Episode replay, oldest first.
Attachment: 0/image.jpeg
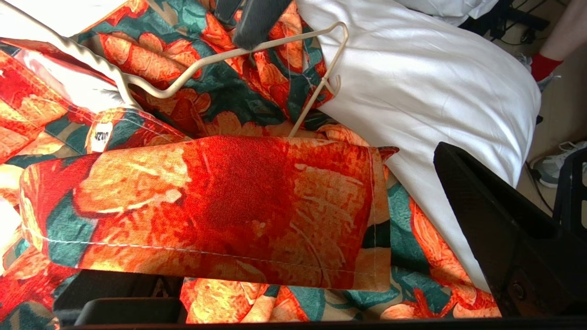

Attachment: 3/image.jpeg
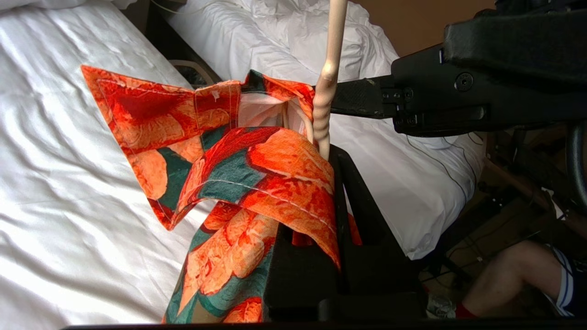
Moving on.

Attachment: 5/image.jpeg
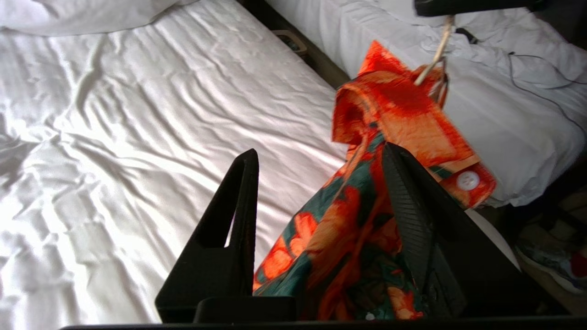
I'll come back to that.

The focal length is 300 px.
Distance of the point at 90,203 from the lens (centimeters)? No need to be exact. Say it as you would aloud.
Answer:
Forty-seven centimetres
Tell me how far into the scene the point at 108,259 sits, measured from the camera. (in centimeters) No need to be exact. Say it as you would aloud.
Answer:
Forty-three centimetres
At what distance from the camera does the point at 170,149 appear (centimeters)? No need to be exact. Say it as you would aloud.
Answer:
Fifty-seven centimetres
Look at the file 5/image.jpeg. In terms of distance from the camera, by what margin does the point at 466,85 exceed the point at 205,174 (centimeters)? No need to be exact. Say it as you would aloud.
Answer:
Fifty-two centimetres
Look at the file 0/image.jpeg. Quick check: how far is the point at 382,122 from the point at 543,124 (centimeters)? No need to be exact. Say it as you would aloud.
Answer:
One hundred thirteen centimetres
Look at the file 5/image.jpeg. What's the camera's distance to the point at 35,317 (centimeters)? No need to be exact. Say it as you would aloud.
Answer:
Thirty-seven centimetres
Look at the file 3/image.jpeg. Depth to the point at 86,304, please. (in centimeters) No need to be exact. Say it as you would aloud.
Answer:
Thirty-four centimetres
